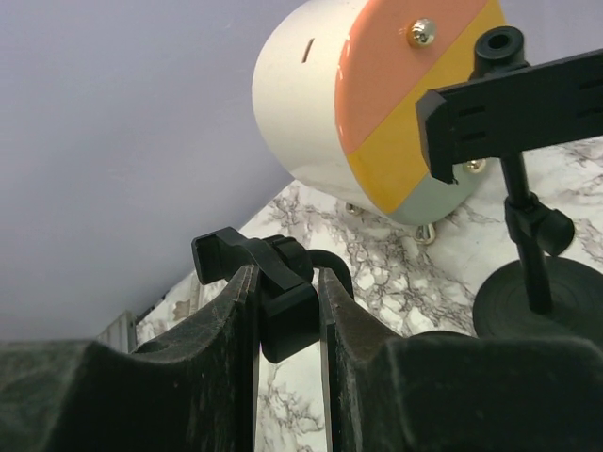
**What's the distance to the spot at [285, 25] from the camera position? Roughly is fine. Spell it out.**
Three hundred ninety millimetres

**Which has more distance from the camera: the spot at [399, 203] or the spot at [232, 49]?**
The spot at [232, 49]

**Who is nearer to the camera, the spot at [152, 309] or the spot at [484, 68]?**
The spot at [484, 68]

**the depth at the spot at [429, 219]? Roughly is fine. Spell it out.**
Three hundred ninety-one millimetres

